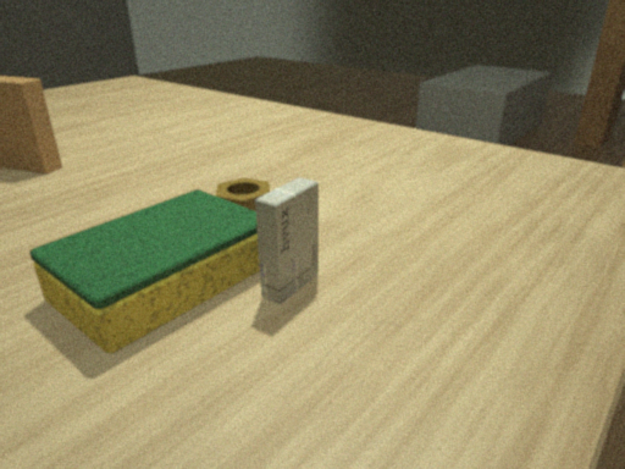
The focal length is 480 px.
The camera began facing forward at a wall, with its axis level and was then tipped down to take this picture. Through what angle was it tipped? 28 degrees
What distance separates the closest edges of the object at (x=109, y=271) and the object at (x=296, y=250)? 1.6 cm
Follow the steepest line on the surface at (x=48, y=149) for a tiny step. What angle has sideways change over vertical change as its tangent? 0 degrees
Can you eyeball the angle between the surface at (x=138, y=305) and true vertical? 0 degrees
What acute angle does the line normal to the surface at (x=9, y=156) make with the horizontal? 0 degrees
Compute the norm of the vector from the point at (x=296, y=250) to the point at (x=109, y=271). 9.3 cm
